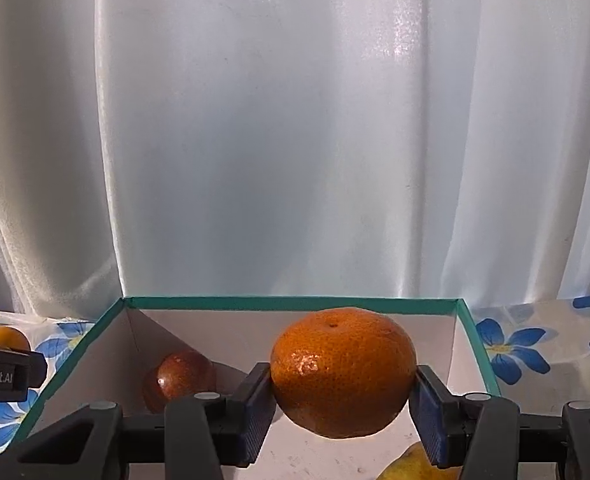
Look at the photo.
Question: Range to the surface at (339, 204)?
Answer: roughly 45.4 centimetres

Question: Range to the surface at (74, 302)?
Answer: roughly 49.9 centimetres

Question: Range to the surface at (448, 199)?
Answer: roughly 44.7 centimetres

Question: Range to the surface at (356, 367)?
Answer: roughly 11.7 centimetres

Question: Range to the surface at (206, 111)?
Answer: roughly 40.8 centimetres

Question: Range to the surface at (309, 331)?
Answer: roughly 12.6 centimetres

